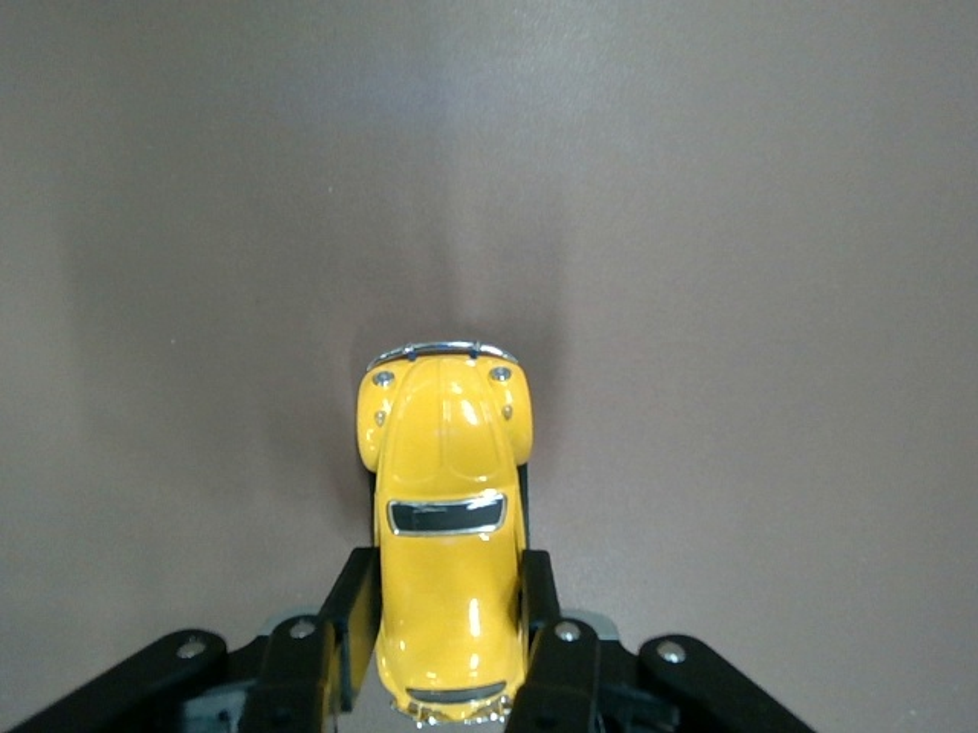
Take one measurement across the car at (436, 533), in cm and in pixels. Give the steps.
True span: about 3.7 cm
Opposite edges: (373, 533), (526, 533)
Span in pixels = 526 - 373 = 153 px
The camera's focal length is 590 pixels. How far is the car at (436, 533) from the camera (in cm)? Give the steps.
Depth = focal length * true span / span in pixels = 590 * 3.7 / 153 = 14.3 cm
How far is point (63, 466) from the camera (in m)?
0.164
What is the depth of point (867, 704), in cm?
19.7
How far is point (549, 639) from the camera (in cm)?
11.3
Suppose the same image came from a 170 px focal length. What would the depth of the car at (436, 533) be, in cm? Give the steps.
Depth = focal length * true span / span in pixels = 170 * 3.7 / 153 = 4.1 cm
